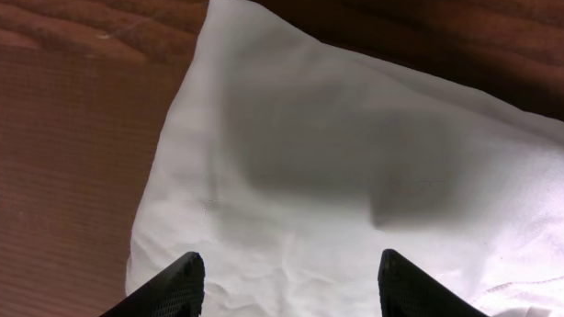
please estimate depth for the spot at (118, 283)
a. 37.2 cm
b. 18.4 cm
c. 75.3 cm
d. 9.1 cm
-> b
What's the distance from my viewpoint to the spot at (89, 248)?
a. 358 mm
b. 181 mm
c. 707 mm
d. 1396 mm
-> b
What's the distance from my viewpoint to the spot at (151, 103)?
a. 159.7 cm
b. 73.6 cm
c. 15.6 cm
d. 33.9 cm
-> c
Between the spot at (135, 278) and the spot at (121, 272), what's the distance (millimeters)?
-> 13 mm
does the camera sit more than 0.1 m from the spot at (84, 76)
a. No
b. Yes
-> b
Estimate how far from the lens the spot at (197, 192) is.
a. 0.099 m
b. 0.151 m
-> b
